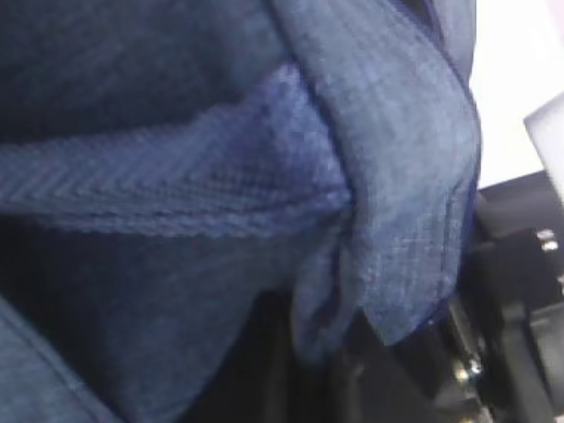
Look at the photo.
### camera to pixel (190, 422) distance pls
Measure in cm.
About 8.4 cm from the camera.

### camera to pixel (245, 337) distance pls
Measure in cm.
About 10.4 cm from the camera.

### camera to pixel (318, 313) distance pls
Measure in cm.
About 10.7 cm from the camera.

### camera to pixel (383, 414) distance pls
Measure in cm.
About 8.3 cm from the camera.

